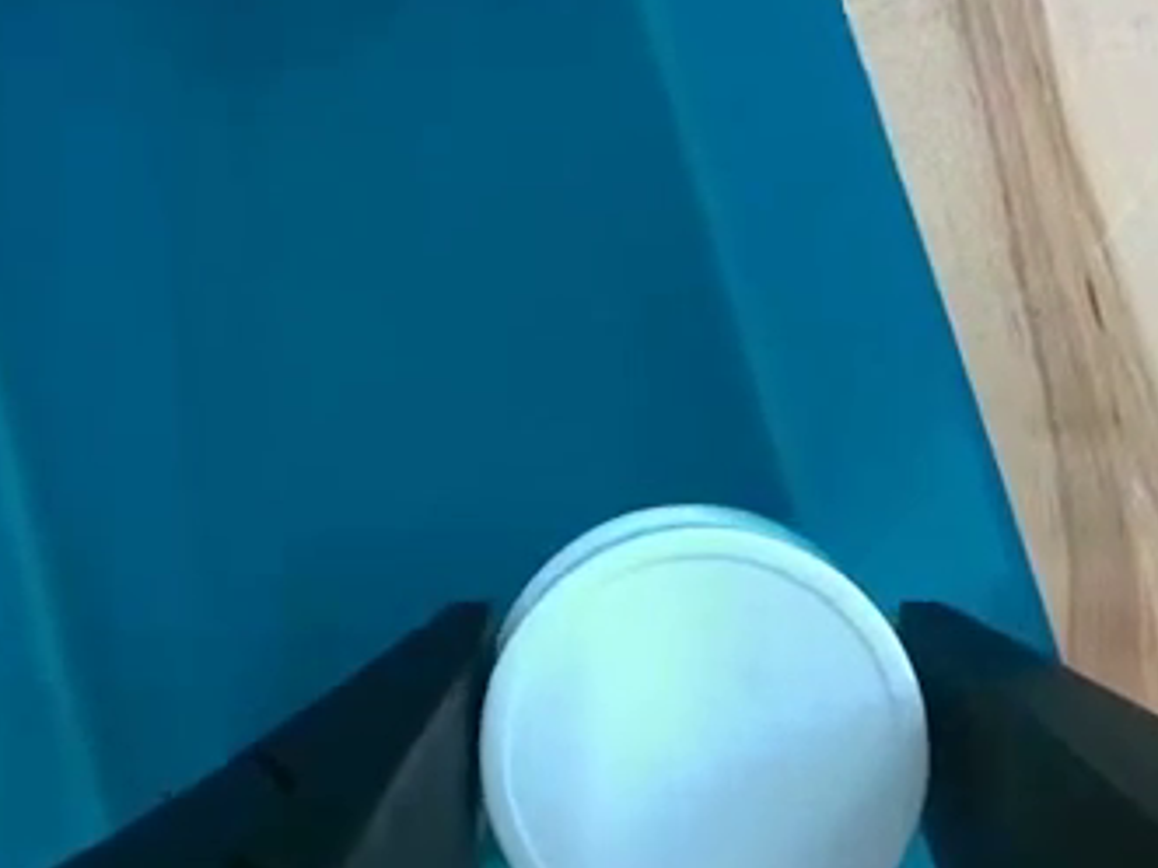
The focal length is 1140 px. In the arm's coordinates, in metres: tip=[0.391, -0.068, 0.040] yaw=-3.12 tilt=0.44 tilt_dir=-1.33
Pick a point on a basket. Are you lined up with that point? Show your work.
Basket: pixel (274, 337)
Where the gripper would land: (727, 665)
Offset right in the image ≈ -0.065 m
Offset up in the image ≈ 0.041 m
Image right, in the arm's axes = (cos(yaw), sin(yaw)) = (cos(-3.12), sin(-3.12)) = (-1.000, -0.022)
Image up, in the arm's axes = (-sin(yaw), cos(yaw)) = (0.022, -1.000)
Move = offset right * image right + offset up * image up = -0.065 * (-1.000, -0.022) + 0.041 * (0.022, -1.000) = (0.066, -0.040) m
Goal = tip + move = (0.391, -0.068) + (0.066, -0.040) = (0.457, -0.108) m
Distance to move = sqrt(0.066^2 + (-0.040)^2) = 0.077 m
Lined up (within 0.02 m)? 0.077 >= 0.02, so no
